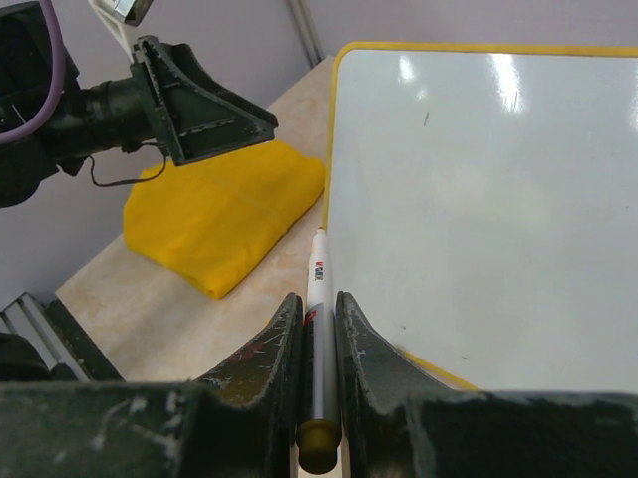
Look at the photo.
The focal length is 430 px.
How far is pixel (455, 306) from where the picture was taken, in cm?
36.6 cm

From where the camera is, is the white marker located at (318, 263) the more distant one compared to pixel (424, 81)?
no

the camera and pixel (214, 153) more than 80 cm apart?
no

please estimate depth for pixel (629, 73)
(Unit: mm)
246 mm

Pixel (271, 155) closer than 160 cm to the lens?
yes

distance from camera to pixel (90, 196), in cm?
74.6 cm

